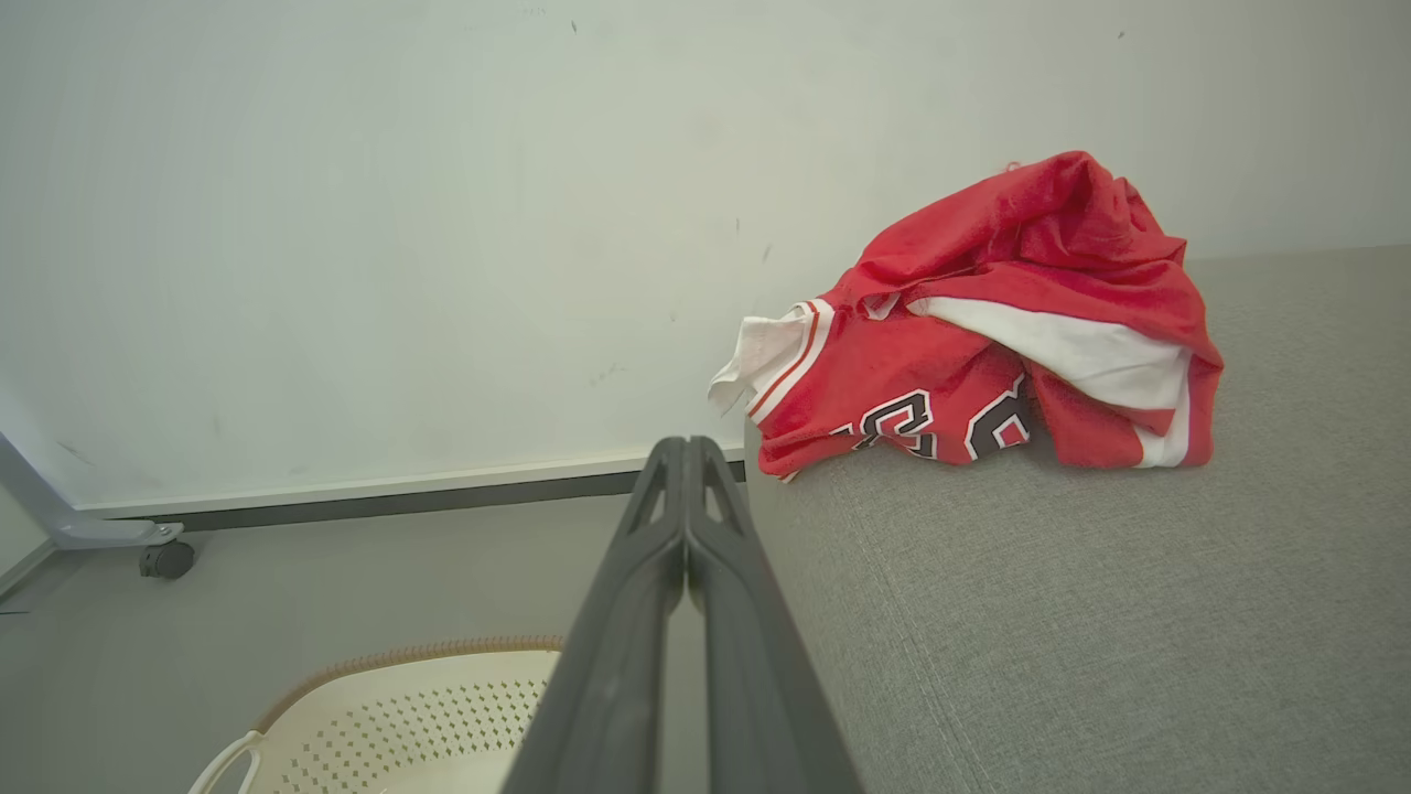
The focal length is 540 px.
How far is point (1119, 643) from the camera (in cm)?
20.4
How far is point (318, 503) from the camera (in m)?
0.804
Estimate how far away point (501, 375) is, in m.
0.707
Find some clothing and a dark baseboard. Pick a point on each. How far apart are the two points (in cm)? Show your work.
Clothing: at (1016, 307), depth: about 26.1 cm
Dark baseboard: at (604, 483), depth: about 80.5 cm
Offset in the image plane: about 33.4 cm
Depth offset = 80.5 - 26.1 = 54.4 cm
Straight-line distance = sqrt(offset in the image plane^2 + depth offset^2) = sqrt(33.4^2 + 54.4^2) = 63.8 cm
